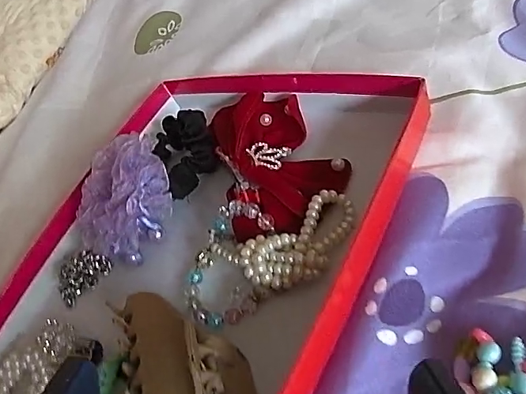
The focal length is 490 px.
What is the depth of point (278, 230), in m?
0.245
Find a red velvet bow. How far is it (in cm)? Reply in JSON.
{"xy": [254, 131], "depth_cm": 30.0}
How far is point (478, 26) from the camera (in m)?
0.280
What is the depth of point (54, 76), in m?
0.483
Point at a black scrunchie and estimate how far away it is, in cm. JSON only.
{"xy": [183, 142], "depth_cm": 31.1}
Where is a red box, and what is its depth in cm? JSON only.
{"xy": [368, 117], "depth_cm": 27.8}
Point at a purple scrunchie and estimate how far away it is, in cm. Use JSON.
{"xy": [126, 202], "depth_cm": 26.4}
